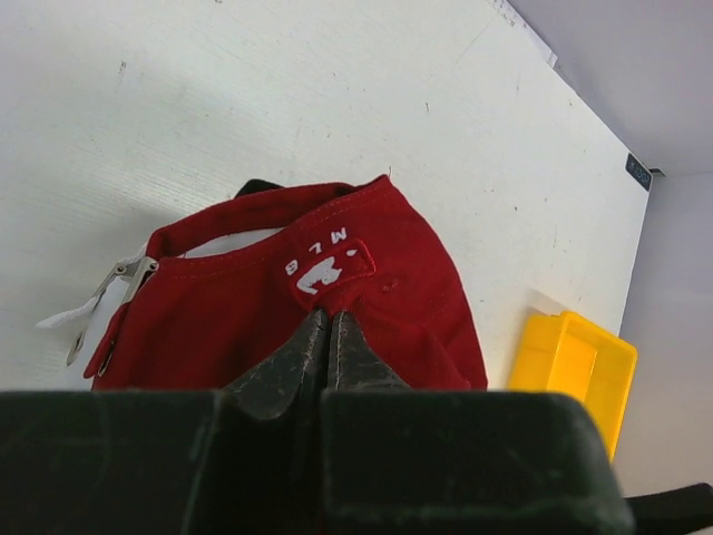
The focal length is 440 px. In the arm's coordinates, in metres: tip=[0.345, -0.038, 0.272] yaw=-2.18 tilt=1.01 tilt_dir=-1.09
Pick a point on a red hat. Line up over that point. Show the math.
Red hat: pixel (352, 250)
Spot straight below the gripper: (158, 282)
Error right in the picture ~ 0.013 m
Error up in the picture ~ 0.025 m
Picture right, in the arm's axes = (cos(yaw), sin(yaw)) = (cos(-2.18), sin(-2.18)) = (-0.572, -0.820)
Picture up, in the arm's axes = (-sin(yaw), cos(yaw)) = (0.820, -0.572)
Move = error right * picture right + error up * picture up = 0.013 * (-0.572, -0.820) + 0.025 * (0.820, -0.572) = (0.013, -0.025) m
Target = tip + move = (0.345, -0.038) + (0.013, -0.025) = (0.358, -0.063) m
Length of the move = sqrt(0.013**2 + (-0.025)**2) = 0.028 m
Lined up before the move (within 0.02 m)? 0.028 >= 0.02, so no
